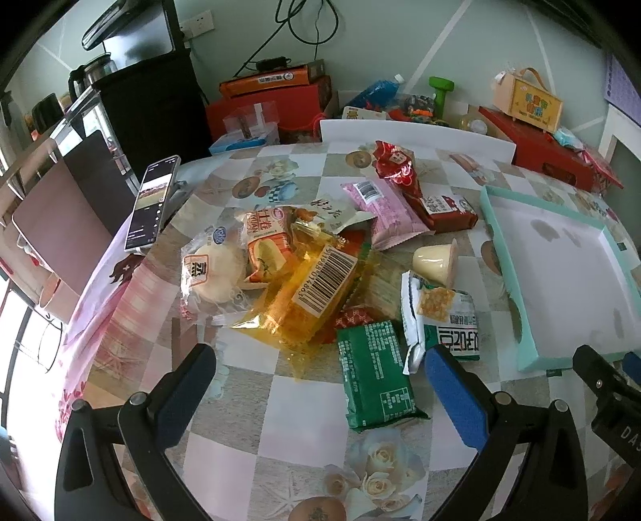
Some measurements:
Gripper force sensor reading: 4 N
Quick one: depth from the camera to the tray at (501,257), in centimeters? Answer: ~20.5 centimetres
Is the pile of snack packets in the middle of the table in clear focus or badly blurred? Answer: In clear focus
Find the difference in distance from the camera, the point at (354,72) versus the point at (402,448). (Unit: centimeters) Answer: ~39.0 centimetres
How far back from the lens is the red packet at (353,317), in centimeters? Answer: ~17.7 centimetres
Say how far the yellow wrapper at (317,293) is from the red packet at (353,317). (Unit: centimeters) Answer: ~3.7 centimetres
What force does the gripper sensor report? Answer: 4 N
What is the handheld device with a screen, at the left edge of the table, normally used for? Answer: Making calls and using apps
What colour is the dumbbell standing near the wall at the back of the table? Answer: Green
